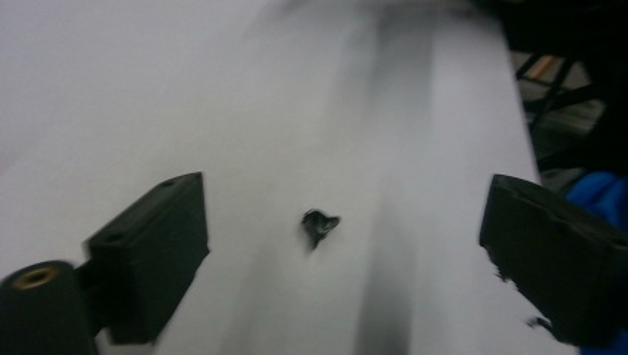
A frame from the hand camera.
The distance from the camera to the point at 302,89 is 19.0 cm.
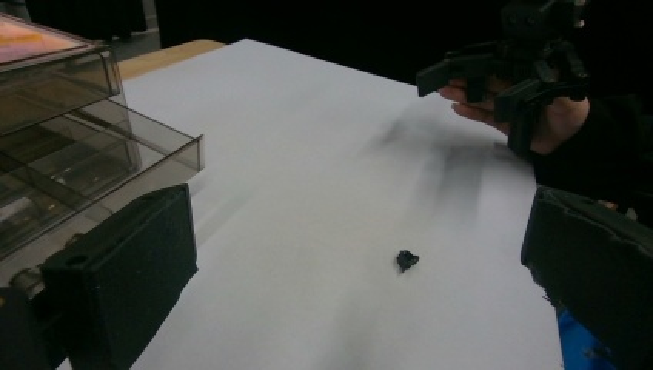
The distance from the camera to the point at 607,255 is 6.1 cm.
